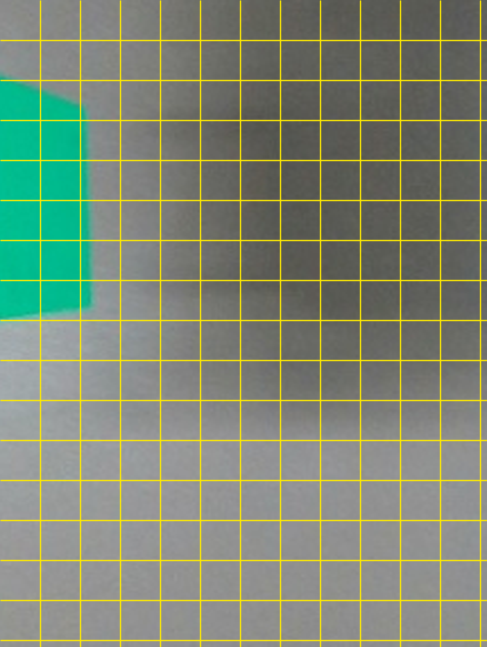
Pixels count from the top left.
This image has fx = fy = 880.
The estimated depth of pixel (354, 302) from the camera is 24.9 cm.
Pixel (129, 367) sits 25.5 cm from the camera.
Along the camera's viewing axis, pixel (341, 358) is 25.1 cm out.
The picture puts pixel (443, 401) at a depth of 25.0 cm.
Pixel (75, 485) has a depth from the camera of 25.9 cm.
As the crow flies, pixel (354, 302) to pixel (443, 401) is 3.8 cm.
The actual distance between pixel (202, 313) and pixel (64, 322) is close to 4.0 cm.
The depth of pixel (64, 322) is 25.5 cm.
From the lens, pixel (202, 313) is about 25.2 cm away.
